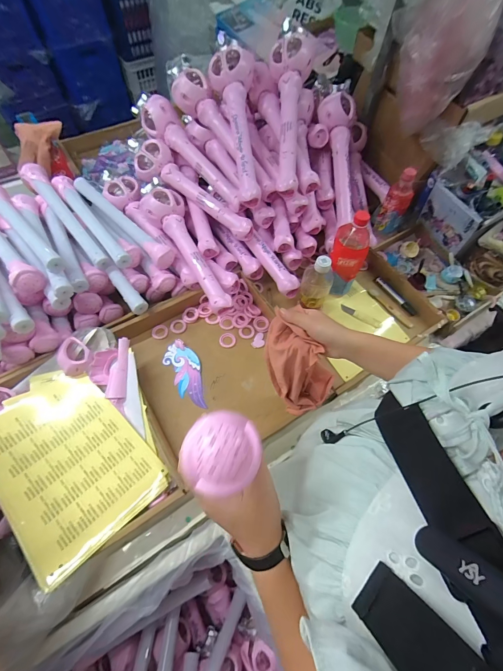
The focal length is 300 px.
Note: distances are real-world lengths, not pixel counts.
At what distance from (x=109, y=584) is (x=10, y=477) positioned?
0.25 metres

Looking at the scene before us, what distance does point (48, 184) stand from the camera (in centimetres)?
69.0

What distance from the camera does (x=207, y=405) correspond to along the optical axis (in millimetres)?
652

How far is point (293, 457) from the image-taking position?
37.9cm

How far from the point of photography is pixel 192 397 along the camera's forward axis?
25.70 inches

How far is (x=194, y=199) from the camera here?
0.71 metres

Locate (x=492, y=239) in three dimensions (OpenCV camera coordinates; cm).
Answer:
(57.8, -22.7, 72.1)

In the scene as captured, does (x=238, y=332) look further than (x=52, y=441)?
Yes

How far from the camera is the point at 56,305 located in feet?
1.93

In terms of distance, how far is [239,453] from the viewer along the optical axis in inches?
7.94

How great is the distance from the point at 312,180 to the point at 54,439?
29.53 inches

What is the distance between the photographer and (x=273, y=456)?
1.974 ft

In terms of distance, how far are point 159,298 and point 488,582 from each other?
691 mm

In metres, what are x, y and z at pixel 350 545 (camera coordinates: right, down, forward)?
(0.070, 0.150, 0.211)

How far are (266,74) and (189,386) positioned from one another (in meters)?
0.72

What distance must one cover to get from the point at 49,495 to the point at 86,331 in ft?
1.01

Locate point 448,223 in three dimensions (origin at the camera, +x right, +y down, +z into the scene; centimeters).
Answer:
(50.5, -28.4, 77.3)

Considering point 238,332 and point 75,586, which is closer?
point 75,586

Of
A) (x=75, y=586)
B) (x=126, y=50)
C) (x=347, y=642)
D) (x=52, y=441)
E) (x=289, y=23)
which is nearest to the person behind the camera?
(x=347, y=642)

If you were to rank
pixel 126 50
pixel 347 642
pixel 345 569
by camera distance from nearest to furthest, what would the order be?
pixel 347 642
pixel 345 569
pixel 126 50

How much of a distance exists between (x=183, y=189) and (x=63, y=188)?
275 millimetres

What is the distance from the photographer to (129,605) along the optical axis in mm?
468

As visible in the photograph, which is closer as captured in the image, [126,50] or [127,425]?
[127,425]
